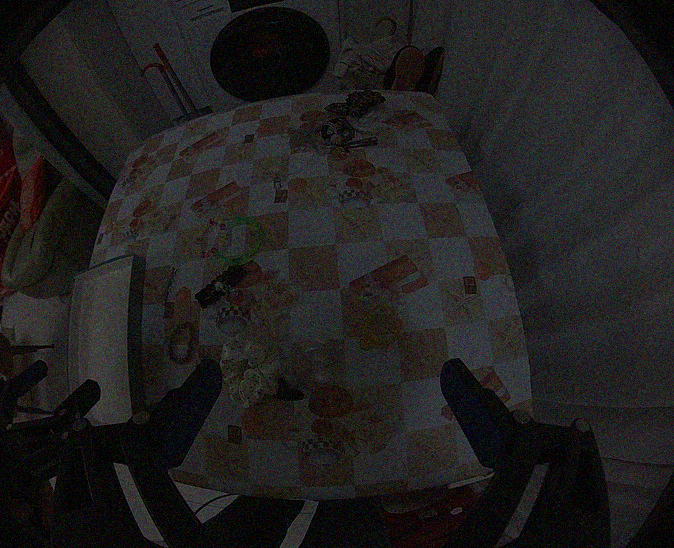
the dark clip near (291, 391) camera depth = 11 in.
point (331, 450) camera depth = 11 in.
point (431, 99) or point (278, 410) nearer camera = Point (278, 410).
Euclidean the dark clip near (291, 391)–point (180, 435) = 9 in.
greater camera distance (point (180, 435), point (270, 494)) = Point (270, 494).
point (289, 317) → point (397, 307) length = 5 in.
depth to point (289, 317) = 13 in.
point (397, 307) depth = 13 in.
